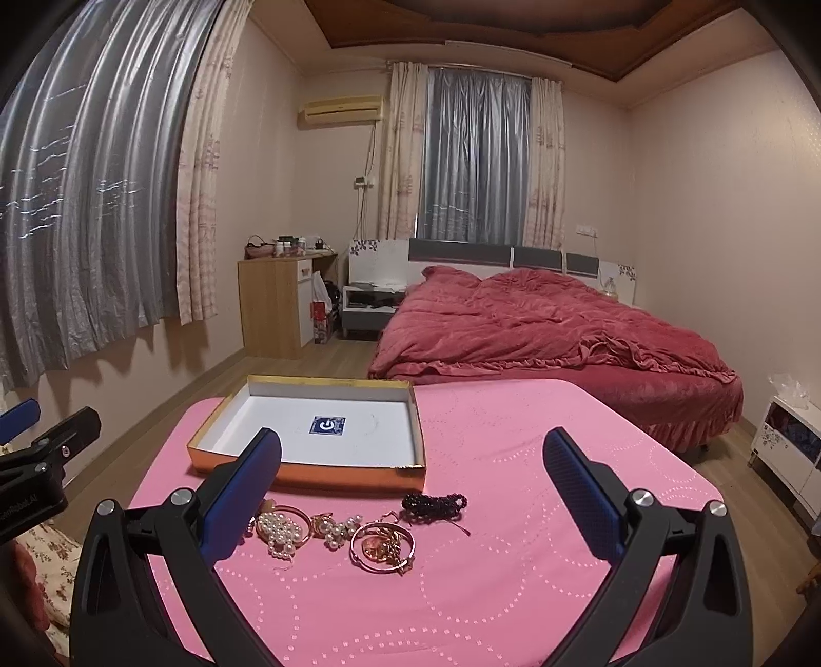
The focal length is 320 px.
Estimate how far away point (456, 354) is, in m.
0.895
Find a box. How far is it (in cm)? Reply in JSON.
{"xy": [307, 470], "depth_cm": 28.6}
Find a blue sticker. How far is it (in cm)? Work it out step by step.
Position in the image: (329, 426)
Endpoints: (311, 425), (344, 426)
Size in the image = √((344 − 311)² + (426 − 425)²) = 33 px
Real size ≈ 4.5 cm
Depth = focal length × real size / size in the image = 320 × 4.5 / 33 = 43.6 cm
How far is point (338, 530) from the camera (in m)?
0.239
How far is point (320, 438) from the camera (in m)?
0.383
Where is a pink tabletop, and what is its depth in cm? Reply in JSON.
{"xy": [513, 590], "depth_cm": 18.3}
